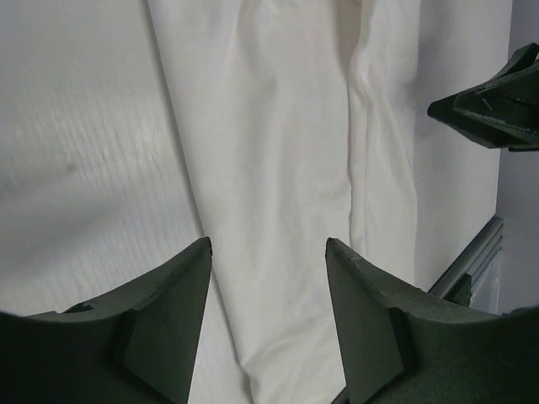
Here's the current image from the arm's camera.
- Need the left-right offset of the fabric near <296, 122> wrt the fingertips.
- Roughly 19 mm to the right for the fabric near <296, 122>.
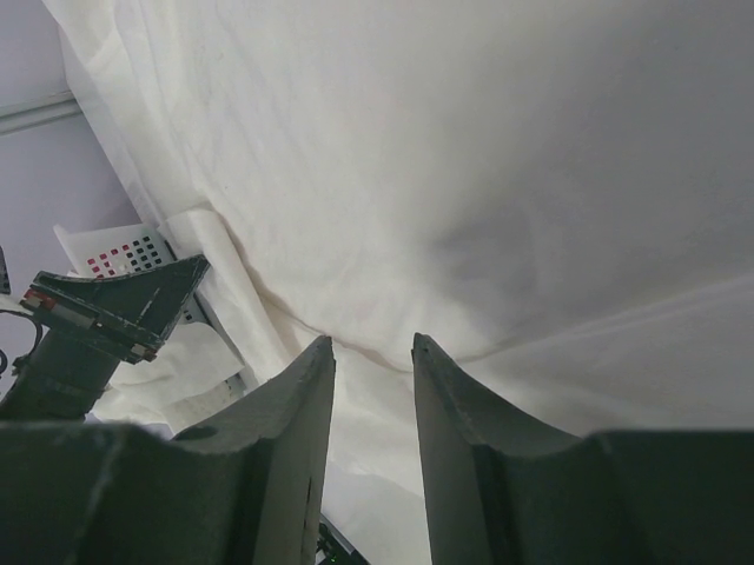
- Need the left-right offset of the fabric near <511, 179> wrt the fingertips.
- Roughly 34 mm to the right for the fabric near <511, 179>.
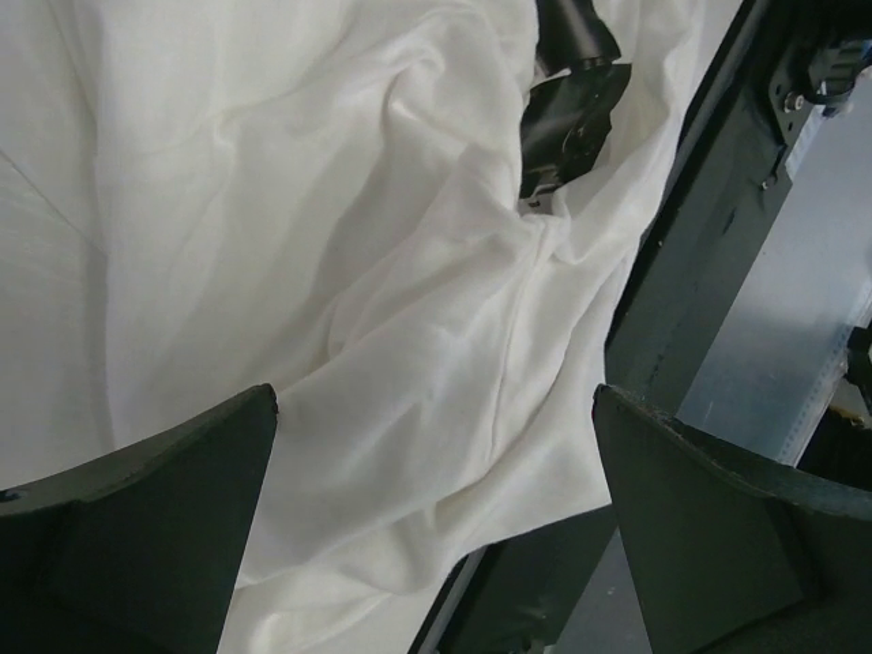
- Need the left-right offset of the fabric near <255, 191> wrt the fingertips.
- Roughly 58 mm to the left for the fabric near <255, 191>.
